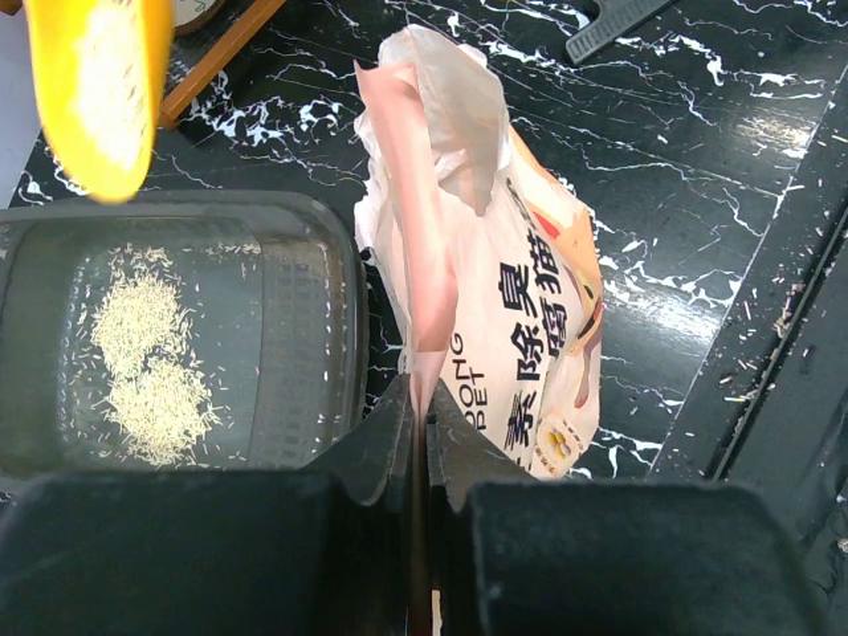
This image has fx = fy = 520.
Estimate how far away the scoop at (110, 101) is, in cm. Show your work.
Physical span ≈ 5.4 cm
Endpoints: (36, 101), (160, 101)
Span in the image = 160 − 36 = 124 px
Depth = focal length × physical span / span in the image = 520 × 5.4 / 124 = 22.6 cm
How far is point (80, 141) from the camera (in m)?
0.221
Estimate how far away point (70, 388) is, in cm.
50.7
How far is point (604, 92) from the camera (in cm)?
39.7
